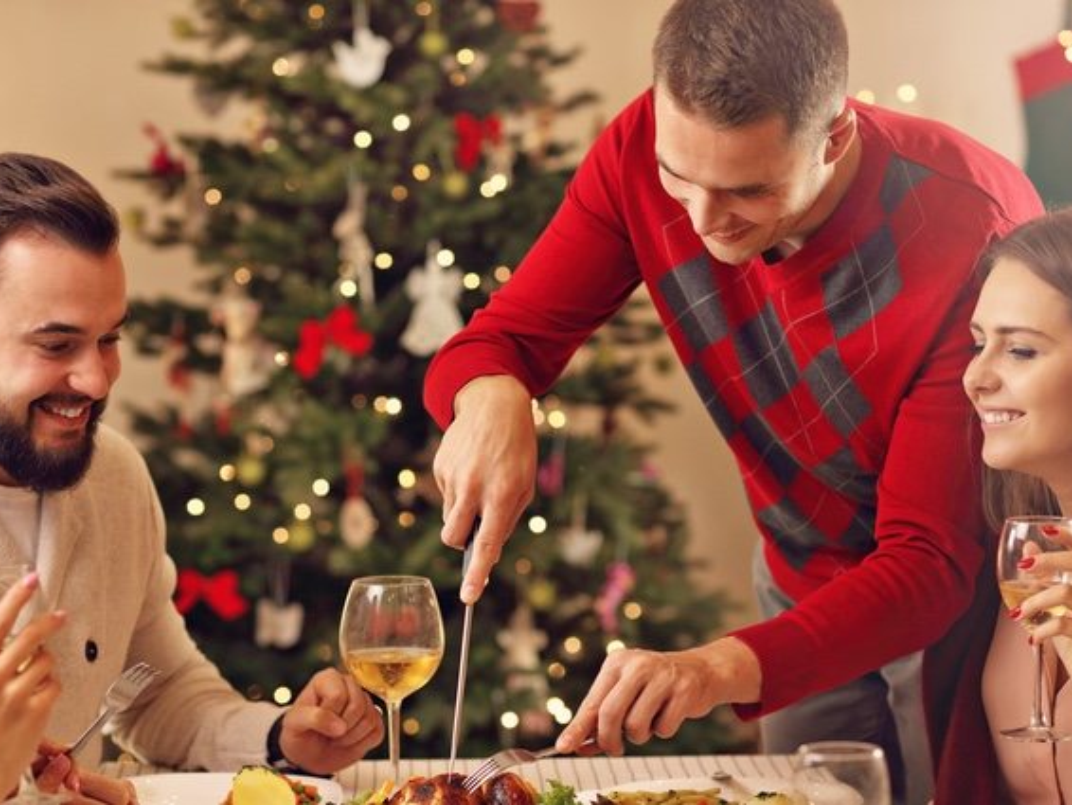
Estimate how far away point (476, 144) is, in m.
3.918
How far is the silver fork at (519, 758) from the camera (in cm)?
168.0
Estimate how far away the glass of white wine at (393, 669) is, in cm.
177.0
